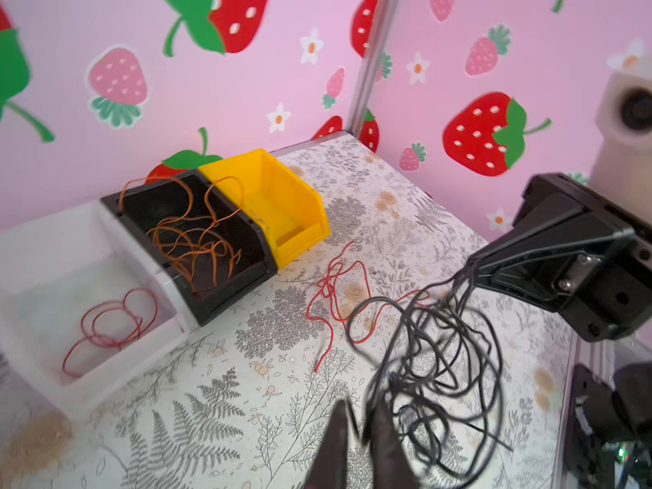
Judging by the photo, are the gripper fingertips left of the black bin at (x=219, y=305) or right of it? Answer: right
Will the fingertips go beyond the black bin at (x=219, y=305) if the gripper is pushed forward 0.48 m? Yes or no? Answer: yes
With the black bin at (x=219, y=305) as the fixed target, is the yellow bin at (x=295, y=199) moved down or up in the image? Answer: down
Which horizontal direction in the frame should the gripper slide to get away from the yellow bin at (x=295, y=199)? Answer: right
Would the fingertips stop short of being level with the yellow bin at (x=295, y=199) if the gripper moved 0.28 m the way it points? Yes or no? Answer: yes
